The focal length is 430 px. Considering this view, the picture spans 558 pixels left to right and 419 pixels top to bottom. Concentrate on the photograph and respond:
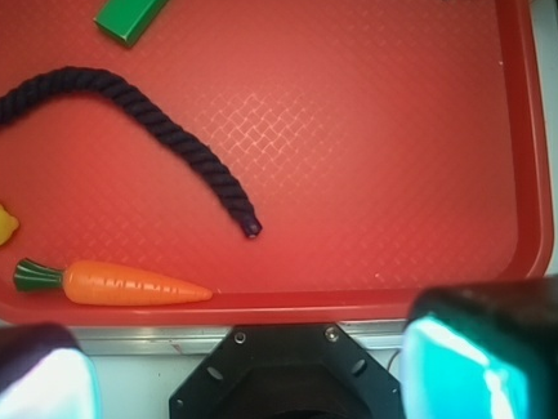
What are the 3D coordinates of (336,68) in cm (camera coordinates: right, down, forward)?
(4.1, -10.0, 30.1)

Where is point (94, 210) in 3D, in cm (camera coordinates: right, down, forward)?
(-12.5, 0.1, 28.1)

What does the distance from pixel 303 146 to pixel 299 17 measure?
94 mm

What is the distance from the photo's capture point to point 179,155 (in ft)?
0.921

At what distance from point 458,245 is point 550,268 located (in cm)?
7.5

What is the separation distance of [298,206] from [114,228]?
126mm

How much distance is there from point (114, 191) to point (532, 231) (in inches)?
11.41

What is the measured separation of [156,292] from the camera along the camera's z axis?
267 mm

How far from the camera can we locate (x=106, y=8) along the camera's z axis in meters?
0.280

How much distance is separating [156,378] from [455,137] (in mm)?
265

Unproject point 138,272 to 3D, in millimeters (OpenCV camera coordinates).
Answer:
(-90, 41, 270)

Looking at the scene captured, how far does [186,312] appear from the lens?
0.893 feet

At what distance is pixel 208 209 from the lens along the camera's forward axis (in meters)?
0.288

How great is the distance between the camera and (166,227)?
28.5cm

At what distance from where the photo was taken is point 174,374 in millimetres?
279

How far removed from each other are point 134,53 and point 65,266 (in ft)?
0.507

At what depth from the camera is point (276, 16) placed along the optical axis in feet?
0.982

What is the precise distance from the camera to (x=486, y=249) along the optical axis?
0.988 ft
